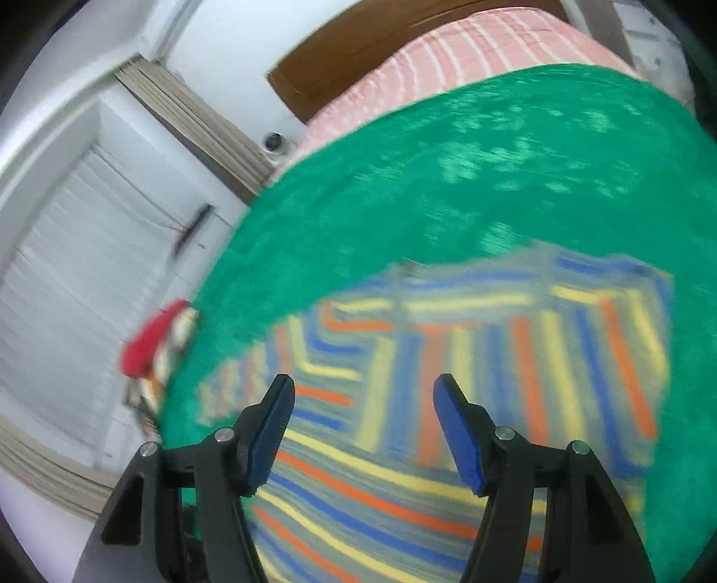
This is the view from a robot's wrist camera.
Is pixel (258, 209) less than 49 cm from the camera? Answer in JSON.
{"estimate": false}
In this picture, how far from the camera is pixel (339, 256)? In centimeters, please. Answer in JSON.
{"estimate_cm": 40.0}
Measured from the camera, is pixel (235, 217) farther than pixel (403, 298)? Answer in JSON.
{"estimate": true}
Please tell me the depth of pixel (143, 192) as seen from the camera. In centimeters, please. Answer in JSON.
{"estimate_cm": 200.0}
